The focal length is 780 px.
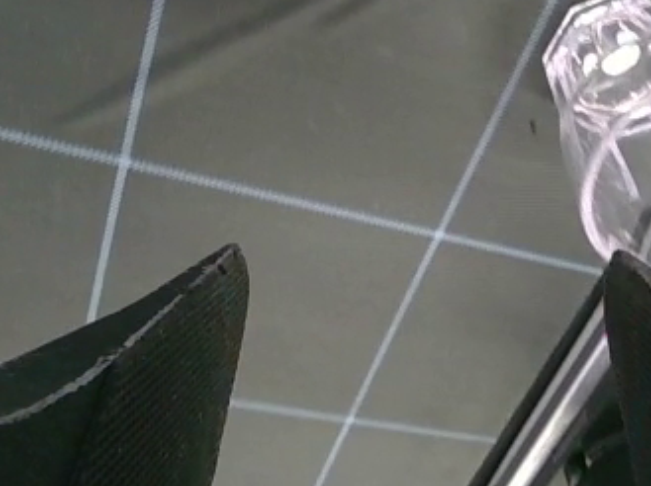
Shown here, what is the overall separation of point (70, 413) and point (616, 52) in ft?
0.619

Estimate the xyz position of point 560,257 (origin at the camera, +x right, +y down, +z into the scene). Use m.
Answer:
(0.089, 0.006, 0.287)

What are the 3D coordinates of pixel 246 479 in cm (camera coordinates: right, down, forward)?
(-3.4, 10.4, 36.1)

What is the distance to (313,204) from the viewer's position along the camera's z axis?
0.269 metres

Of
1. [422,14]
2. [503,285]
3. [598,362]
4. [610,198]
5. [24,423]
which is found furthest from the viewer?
[598,362]

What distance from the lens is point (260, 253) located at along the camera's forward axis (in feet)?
0.924

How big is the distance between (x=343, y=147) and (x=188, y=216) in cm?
5.8

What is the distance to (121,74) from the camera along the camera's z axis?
9.37 inches

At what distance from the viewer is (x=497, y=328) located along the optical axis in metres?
0.309

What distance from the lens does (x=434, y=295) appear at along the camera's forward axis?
0.296m

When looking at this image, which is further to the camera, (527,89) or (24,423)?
(527,89)

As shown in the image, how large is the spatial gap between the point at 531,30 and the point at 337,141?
0.071 meters

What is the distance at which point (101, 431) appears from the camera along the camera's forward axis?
94 mm

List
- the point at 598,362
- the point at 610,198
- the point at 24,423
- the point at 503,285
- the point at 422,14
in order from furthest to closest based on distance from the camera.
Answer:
1. the point at 598,362
2. the point at 503,285
3. the point at 610,198
4. the point at 422,14
5. the point at 24,423

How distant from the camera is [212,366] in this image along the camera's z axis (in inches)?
5.33

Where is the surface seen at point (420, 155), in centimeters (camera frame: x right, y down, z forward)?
(3.2, -2.9, 25.7)

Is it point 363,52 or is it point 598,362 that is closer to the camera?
point 363,52

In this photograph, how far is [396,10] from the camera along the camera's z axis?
0.741 feet

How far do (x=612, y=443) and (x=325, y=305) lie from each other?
141 millimetres

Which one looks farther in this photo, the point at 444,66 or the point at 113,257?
the point at 113,257

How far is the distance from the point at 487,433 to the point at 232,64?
0.206 m

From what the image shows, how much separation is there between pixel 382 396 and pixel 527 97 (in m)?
0.146

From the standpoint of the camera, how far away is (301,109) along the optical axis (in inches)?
9.69
